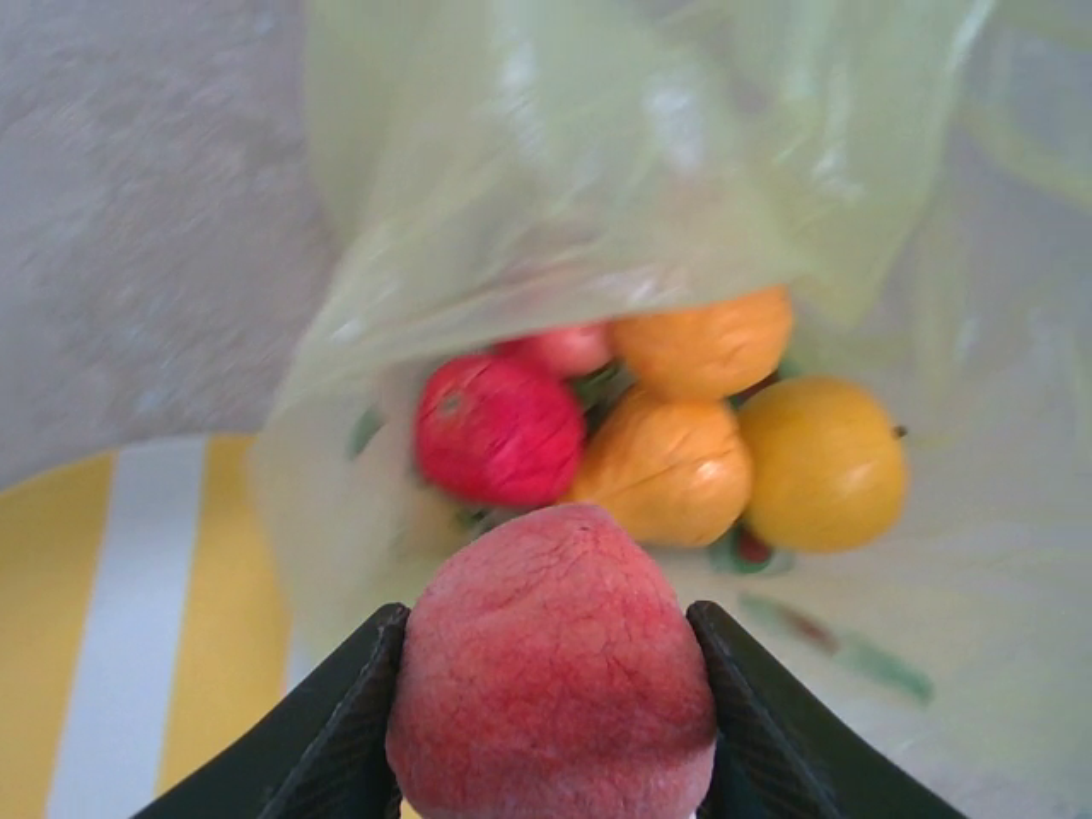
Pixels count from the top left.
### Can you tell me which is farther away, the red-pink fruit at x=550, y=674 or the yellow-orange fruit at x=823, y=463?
the yellow-orange fruit

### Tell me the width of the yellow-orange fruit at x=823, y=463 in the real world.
around 2.4 in

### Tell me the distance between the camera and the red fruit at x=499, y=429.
around 9.1 in

